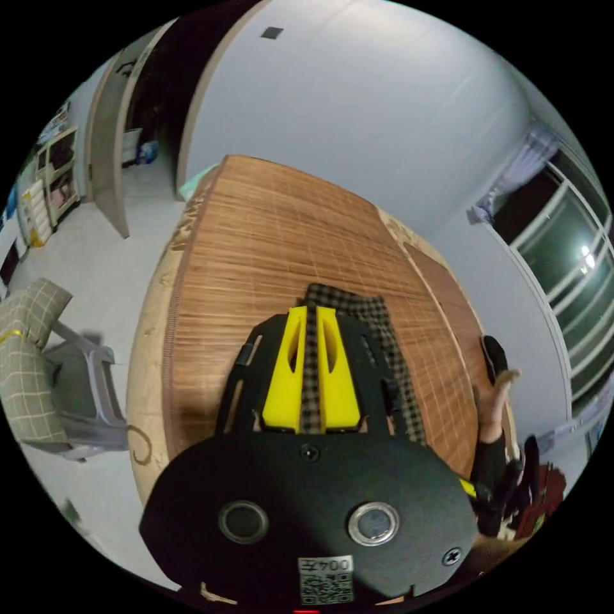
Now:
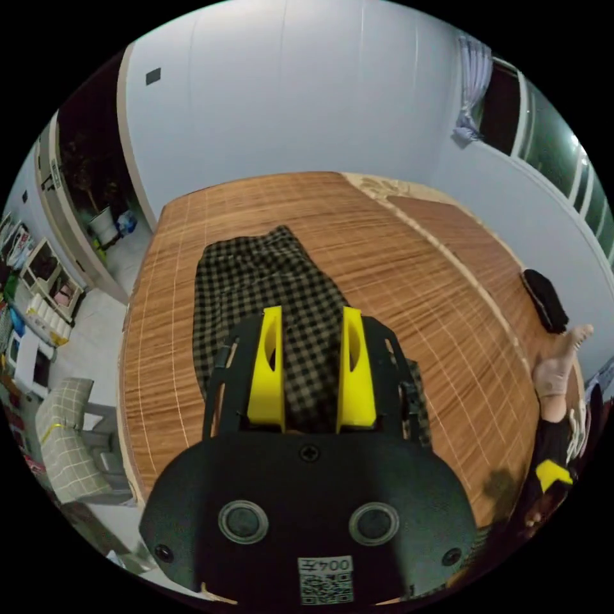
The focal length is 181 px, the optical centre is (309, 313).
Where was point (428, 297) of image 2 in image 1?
[422, 324]
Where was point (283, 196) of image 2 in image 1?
[334, 205]
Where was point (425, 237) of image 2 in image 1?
[424, 284]
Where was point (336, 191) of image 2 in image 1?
[370, 221]
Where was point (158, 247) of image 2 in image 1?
[224, 191]
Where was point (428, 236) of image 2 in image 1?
[426, 284]
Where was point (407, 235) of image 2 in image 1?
[414, 277]
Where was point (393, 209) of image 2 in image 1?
[406, 254]
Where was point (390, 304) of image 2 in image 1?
[401, 319]
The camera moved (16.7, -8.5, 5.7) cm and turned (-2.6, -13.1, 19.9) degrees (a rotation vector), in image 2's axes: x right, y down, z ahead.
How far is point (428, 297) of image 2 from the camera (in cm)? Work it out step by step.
Match in image 1: (422, 324)
Lens distortion: too large to triangulate
Estimated depth ≈ 32.3 cm
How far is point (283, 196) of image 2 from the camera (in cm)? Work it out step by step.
Match in image 1: (334, 205)
Lens distortion: too large to triangulate
Estimated depth ≈ 52.5 cm
